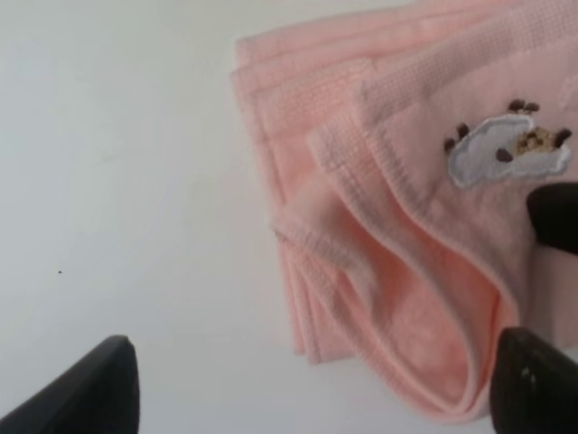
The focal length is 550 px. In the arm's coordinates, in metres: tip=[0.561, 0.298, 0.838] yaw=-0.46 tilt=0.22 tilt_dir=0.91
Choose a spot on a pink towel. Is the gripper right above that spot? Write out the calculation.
Pink towel: pixel (406, 239)
Going straight down, the gripper lands at: (292, 255)
Error right in the image: about 0.041 m
Error up in the image: about 0.008 m
Image right, in the arm's axes = (cos(yaw), sin(yaw)) = (cos(-0.46), sin(-0.46)) = (0.896, -0.444)
Image up, in the arm's axes = (-sin(yaw), cos(yaw)) = (0.444, 0.896)
Move = error right * image right + error up * image up = 0.041 * (0.896, -0.444) + 0.008 * (0.444, 0.896) = (0.040, -0.011) m
New position = tip + move = (0.561, 0.298) + (0.040, -0.011) = (0.601, 0.287) m
Length of the move = sqrt(0.040^2 + (-0.011)^2) = 0.041 m
Lined up (within 0.02 m)? 0.041 >= 0.02, so no
